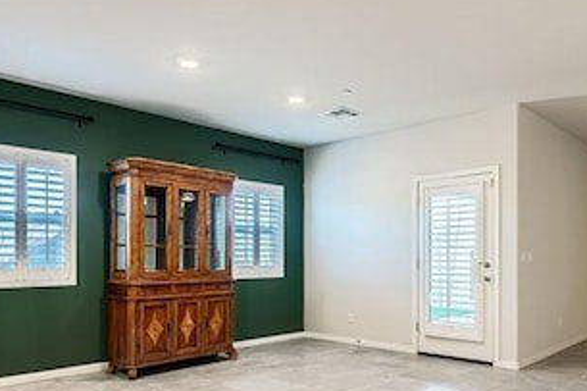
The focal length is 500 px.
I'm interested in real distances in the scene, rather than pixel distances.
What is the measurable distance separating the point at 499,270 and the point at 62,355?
4.58m

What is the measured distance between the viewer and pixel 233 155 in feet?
22.1

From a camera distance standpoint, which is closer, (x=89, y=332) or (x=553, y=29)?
(x=553, y=29)

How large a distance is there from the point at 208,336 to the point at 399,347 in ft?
7.85

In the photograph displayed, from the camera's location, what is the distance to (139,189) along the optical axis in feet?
17.0

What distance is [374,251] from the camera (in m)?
6.56

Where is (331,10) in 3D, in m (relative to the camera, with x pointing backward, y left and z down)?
(-3.45, -0.26, -1.17)

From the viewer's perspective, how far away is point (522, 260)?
17.3 ft

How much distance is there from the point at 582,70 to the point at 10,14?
14.3 ft

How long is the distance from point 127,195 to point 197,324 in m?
1.54

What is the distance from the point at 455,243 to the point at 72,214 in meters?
4.12

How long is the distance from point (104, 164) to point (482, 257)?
4.17 m

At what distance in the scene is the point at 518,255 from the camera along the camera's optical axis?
522 cm

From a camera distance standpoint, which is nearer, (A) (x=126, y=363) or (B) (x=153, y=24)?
(B) (x=153, y=24)

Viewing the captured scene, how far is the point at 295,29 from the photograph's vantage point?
3.75 m

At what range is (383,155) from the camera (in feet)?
21.7

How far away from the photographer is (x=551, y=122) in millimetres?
6049

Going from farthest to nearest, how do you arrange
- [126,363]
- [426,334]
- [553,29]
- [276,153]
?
[276,153], [426,334], [126,363], [553,29]

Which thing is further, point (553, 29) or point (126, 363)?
point (126, 363)

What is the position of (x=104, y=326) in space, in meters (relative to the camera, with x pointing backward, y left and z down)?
(-5.26, 1.97, 1.40)

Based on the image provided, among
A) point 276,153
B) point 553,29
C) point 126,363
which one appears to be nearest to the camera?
point 553,29

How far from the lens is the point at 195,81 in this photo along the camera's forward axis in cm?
486

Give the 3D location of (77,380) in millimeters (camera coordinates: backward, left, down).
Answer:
(-4747, 2052, 1792)
